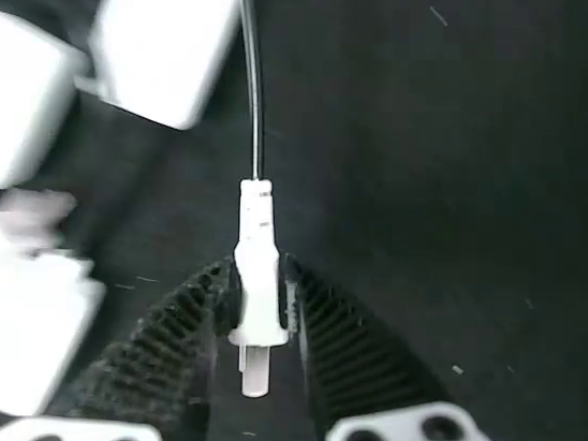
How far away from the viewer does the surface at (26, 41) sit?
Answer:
About 137 mm from the camera.
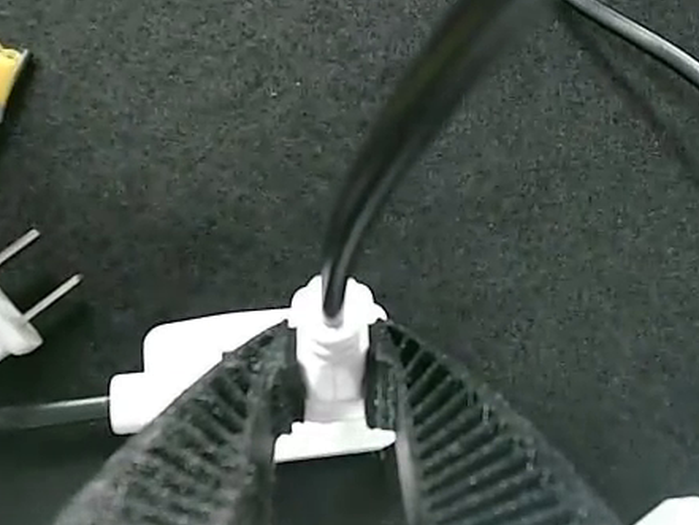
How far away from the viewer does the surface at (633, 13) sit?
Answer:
About 199 mm from the camera.
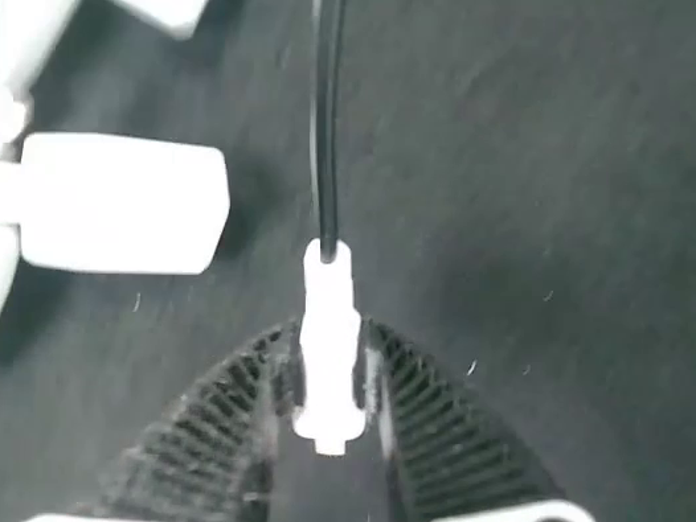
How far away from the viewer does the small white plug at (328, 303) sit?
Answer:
About 125 mm from the camera.
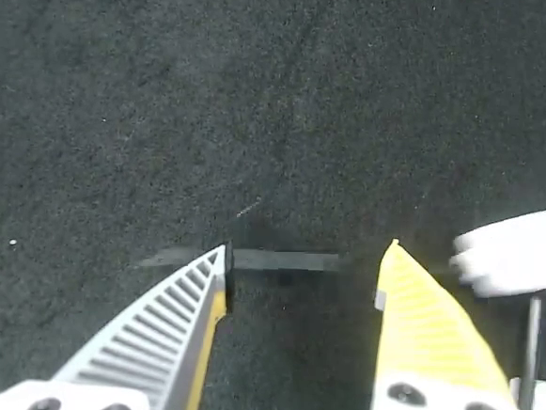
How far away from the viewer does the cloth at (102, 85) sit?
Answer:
About 192 mm from the camera.
